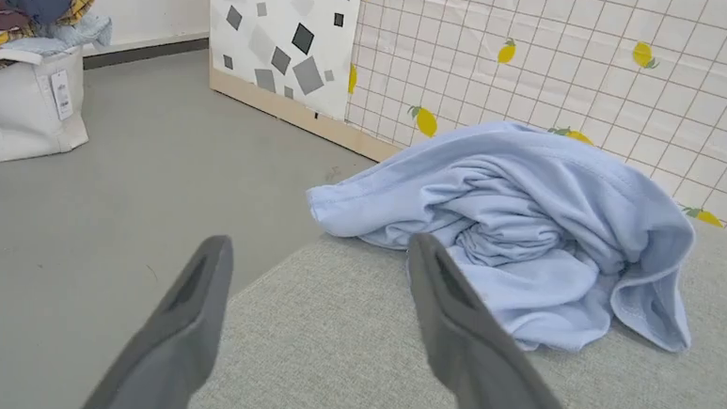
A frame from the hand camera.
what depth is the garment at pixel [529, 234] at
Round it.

About 32 centimeters

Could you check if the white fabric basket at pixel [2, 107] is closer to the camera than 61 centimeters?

No

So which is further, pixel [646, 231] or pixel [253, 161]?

Pixel [253, 161]

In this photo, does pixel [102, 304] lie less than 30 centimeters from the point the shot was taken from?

No

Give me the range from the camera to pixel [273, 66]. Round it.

About 136 centimeters

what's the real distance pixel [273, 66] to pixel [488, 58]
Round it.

About 63 centimeters

